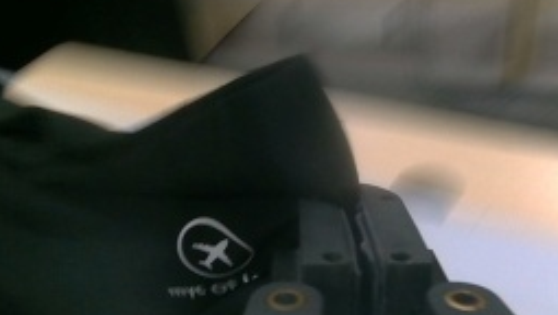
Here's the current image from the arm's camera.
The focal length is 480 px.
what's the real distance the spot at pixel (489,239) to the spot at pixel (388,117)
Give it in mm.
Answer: That's roughly 161 mm.
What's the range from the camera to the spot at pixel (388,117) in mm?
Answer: Roughly 406 mm from the viewpoint.
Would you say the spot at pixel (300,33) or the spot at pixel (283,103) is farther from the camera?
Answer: My answer is the spot at pixel (300,33).
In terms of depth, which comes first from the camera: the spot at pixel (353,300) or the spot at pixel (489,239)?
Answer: It looks like the spot at pixel (353,300) is nearer.
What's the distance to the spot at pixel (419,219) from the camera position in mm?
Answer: Roughly 295 mm from the viewpoint.
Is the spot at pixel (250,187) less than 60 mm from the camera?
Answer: No
